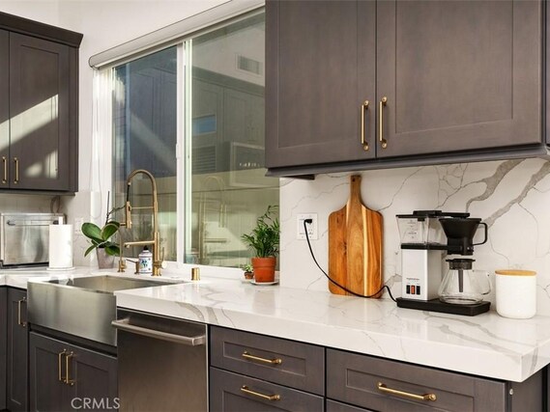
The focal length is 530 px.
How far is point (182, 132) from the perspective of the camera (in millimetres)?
3035

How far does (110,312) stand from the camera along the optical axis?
7.34 ft

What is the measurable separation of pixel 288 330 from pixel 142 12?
7.79 ft

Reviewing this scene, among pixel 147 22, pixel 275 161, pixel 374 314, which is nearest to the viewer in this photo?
pixel 374 314

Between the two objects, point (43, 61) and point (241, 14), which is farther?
point (43, 61)

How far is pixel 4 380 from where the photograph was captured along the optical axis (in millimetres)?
2966

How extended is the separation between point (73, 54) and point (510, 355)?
338 cm

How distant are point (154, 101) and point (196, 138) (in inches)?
19.3

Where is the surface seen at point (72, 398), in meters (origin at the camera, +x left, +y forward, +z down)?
(0.95, 2.46, 0.90)

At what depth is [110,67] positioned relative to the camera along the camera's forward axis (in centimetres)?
347

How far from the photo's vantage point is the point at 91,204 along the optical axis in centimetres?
352

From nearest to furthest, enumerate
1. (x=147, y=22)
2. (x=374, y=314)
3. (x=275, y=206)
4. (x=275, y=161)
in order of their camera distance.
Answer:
(x=374, y=314) → (x=275, y=161) → (x=275, y=206) → (x=147, y=22)

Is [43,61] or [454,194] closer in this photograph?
[454,194]

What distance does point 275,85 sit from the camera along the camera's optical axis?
200 centimetres

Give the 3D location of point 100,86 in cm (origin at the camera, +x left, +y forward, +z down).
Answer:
(118, 356, -81)

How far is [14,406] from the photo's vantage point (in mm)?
2903

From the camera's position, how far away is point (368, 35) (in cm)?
172

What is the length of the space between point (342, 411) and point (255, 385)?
318 mm

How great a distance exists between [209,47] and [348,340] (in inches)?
79.0

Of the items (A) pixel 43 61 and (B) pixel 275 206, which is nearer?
(B) pixel 275 206

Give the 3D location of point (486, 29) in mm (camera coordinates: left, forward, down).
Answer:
(-581, 1471, -486)

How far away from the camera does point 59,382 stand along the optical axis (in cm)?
255

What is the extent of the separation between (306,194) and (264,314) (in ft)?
2.56
